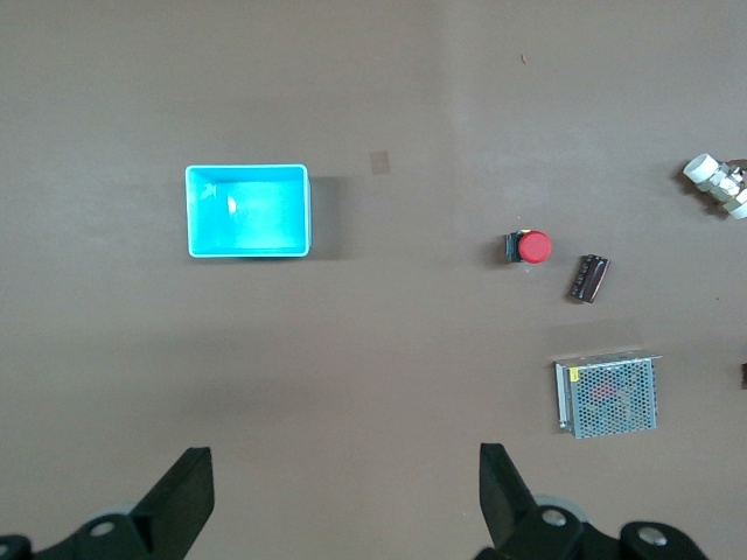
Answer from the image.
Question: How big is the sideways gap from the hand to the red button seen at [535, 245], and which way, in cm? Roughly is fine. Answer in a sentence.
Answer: Relative to the jaws, the side-to-side position of the red button seen at [535, 245] is 20 cm to the right.

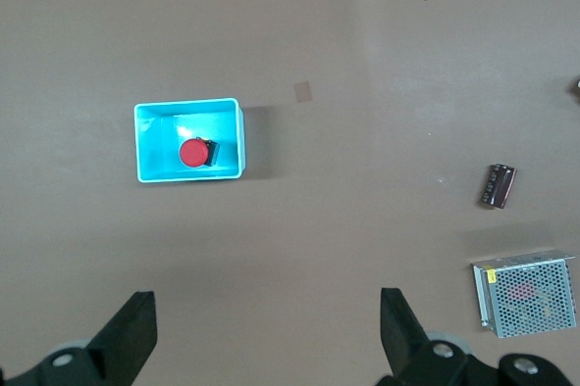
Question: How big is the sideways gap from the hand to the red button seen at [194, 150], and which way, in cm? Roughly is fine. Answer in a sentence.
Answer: Relative to the jaws, the side-to-side position of the red button seen at [194, 150] is 12 cm to the left.

